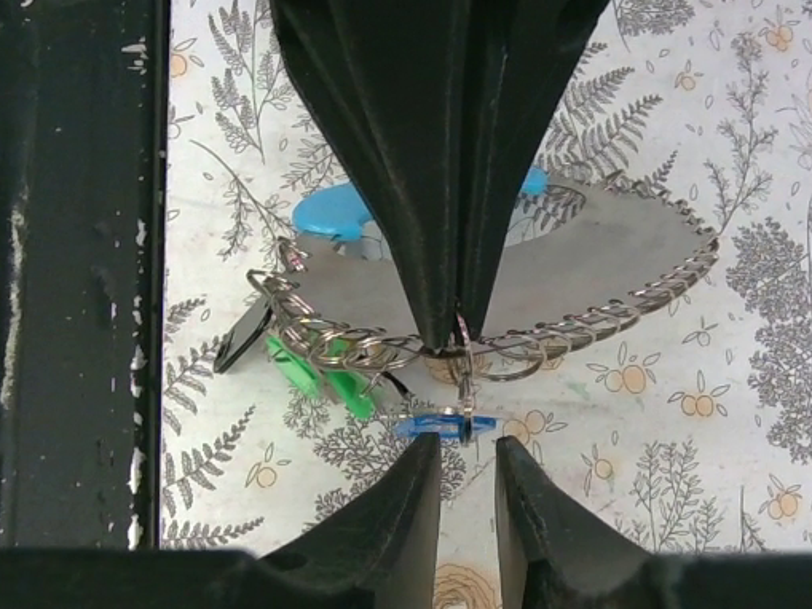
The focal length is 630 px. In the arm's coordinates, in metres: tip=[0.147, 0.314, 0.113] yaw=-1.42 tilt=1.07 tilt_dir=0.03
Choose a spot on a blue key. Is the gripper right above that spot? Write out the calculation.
Blue key: at (334, 214)
Where the gripper would land: (413, 468)
Error right in the picture ≈ -0.035 m
Error up in the picture ≈ 0.085 m
Picture right, in the arm's axes = (cos(yaw), sin(yaw)) = (cos(-1.42), sin(-1.42)) = (0.150, -0.989)
Picture up, in the arm's axes = (-sin(yaw), cos(yaw)) = (0.989, 0.150)
Move = error right × picture right + error up × picture up = -0.035 × (0.150, -0.989) + 0.085 × (0.989, 0.150) = (0.079, 0.047) m
Goal = tip + move = (0.147, 0.314) + (0.079, 0.047) = (0.226, 0.361) m
Distance to move = √(0.079² + 0.047²) = 0.092 m
Lined up (within 0.02 m)? 0.092 ≥ 0.02, so no
